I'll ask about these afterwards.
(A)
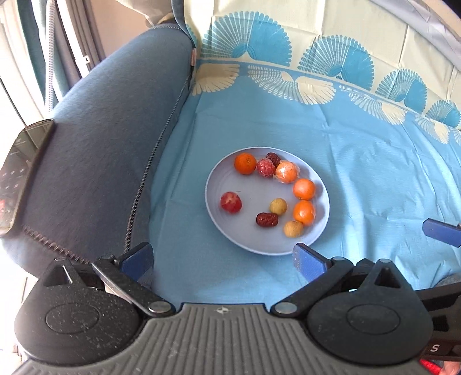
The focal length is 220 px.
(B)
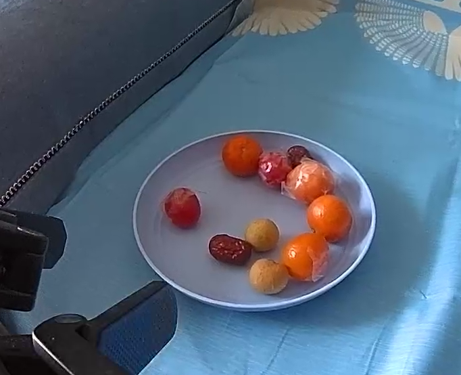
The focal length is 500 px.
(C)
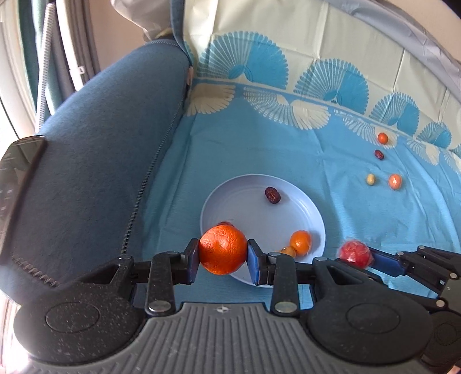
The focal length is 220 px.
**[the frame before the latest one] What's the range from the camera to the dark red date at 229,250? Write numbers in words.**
Thirty-nine centimetres.

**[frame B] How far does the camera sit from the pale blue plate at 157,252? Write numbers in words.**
Forty centimetres.

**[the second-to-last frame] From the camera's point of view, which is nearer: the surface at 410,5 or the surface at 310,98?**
The surface at 310,98.

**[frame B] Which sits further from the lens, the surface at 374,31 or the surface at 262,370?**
The surface at 374,31.

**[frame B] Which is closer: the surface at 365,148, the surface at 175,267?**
The surface at 175,267.

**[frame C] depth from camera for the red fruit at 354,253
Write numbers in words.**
Sixteen centimetres.

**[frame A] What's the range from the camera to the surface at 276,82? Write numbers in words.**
Fifty-four centimetres.

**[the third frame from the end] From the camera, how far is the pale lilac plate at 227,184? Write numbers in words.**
Thirty-five centimetres.

